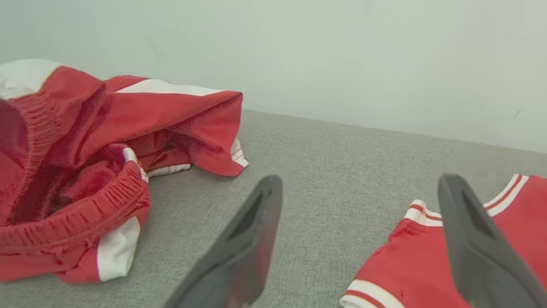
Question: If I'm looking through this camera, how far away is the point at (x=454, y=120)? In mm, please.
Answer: 587 mm

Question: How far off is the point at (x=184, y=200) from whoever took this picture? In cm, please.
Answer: 31 cm

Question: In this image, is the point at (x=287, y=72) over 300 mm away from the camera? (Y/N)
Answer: Y

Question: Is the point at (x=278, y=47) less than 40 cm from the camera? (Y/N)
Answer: N

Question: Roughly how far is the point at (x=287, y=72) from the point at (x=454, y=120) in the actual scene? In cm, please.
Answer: 28 cm

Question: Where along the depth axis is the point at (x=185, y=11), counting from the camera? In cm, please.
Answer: 61 cm

